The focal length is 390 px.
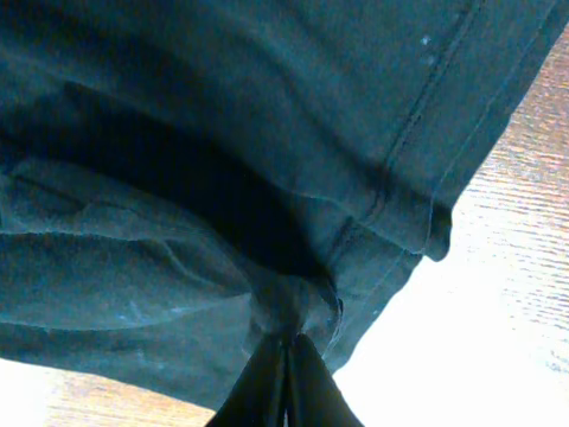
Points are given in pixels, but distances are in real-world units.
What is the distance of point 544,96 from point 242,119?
0.339 feet

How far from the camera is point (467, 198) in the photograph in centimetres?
14.4

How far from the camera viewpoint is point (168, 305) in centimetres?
15.5

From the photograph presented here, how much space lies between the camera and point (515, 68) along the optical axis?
4.85 inches

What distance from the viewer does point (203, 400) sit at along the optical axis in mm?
189

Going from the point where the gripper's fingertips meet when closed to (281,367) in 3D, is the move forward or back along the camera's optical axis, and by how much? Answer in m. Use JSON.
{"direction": "back", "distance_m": 0.018}

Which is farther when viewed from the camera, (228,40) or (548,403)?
(548,403)

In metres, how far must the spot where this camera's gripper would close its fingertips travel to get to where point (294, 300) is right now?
0.05

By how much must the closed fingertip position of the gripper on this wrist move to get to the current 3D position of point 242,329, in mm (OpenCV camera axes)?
(-18, 16, 72)

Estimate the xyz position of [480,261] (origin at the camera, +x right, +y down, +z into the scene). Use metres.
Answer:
(0.080, 0.019, 0.155)

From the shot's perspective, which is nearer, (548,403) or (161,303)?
(161,303)

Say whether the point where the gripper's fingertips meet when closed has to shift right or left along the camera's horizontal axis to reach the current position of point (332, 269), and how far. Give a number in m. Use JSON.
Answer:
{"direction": "right", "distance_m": 0.019}

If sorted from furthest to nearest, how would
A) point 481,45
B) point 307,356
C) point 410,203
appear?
point 410,203, point 481,45, point 307,356

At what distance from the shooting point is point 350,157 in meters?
0.14

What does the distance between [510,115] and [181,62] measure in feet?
0.37

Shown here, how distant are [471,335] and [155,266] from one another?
0.458 feet

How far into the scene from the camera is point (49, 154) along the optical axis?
142 millimetres

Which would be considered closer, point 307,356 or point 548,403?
point 307,356

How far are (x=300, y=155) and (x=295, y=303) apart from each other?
0.06 meters

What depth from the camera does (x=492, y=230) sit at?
0.490 ft

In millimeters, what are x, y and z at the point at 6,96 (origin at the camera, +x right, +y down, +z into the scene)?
(-98, -41, 135)

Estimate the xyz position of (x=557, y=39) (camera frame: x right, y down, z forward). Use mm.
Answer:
(87, -56, 121)

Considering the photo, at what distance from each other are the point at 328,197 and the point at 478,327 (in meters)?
0.09

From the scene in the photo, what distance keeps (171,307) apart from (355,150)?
0.312 feet

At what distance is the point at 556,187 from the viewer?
142 mm

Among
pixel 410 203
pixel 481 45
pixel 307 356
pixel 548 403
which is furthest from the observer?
pixel 548 403

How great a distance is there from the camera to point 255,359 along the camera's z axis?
0.08m
